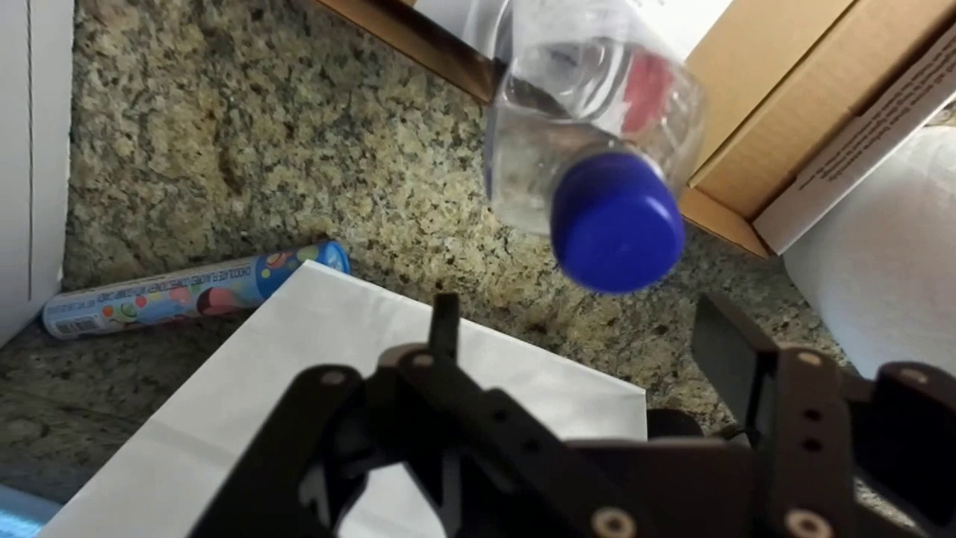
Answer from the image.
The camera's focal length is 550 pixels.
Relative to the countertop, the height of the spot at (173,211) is 0.0 cm.
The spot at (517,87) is 16.1 cm above the countertop.
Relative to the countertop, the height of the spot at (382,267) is 0.0 cm.
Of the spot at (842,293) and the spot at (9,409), the spot at (9,409) is higher.
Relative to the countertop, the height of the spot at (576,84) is 17.0 cm.
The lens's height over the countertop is 32.4 cm.
